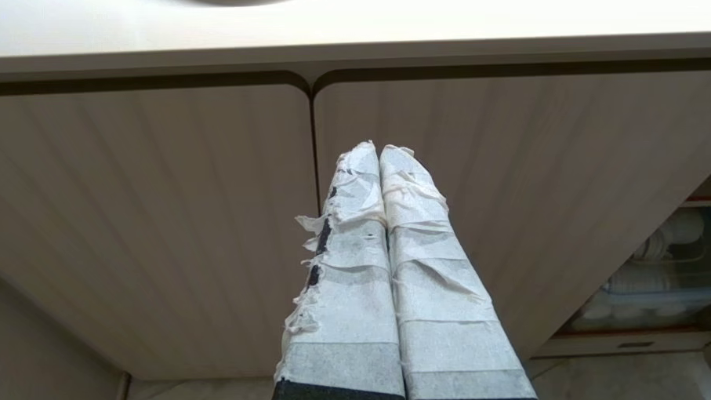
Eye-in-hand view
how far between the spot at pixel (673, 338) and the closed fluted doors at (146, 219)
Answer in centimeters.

Looks like 109 centimeters.

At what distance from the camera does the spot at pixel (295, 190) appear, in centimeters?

The camera is 52 centimeters from the spot at pixel (295, 190).

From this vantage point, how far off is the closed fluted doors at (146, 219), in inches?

Estimated at 22 inches.

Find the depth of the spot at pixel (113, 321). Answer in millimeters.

It's about 799 millimeters away.

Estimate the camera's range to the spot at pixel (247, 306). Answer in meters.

Roughly 0.77 meters from the viewpoint.

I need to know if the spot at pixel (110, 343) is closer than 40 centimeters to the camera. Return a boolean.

false

